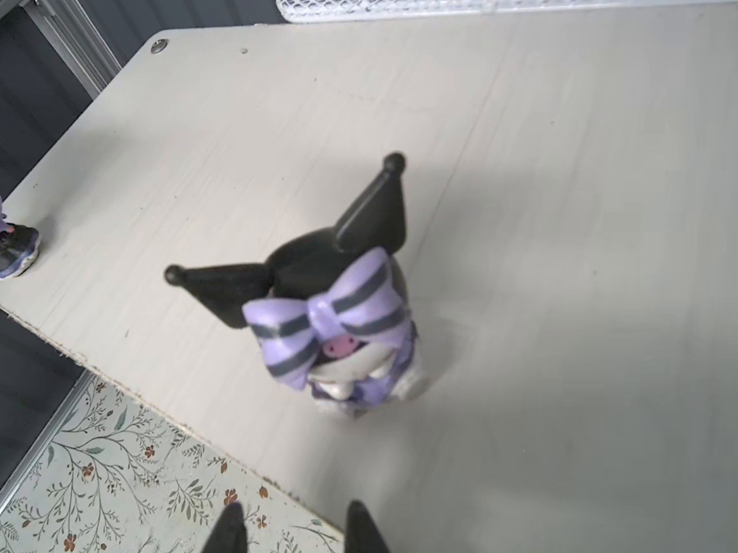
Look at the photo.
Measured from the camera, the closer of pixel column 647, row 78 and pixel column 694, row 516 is pixel column 694, row 516.
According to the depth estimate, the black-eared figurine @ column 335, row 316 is 8 cm from the camera.
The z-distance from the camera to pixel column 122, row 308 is 16 cm.
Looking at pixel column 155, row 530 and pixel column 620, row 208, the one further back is pixel column 155, row 530.
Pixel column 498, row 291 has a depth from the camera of 13 cm.
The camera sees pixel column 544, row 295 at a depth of 13 cm.
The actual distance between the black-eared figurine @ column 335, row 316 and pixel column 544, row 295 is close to 7 cm.
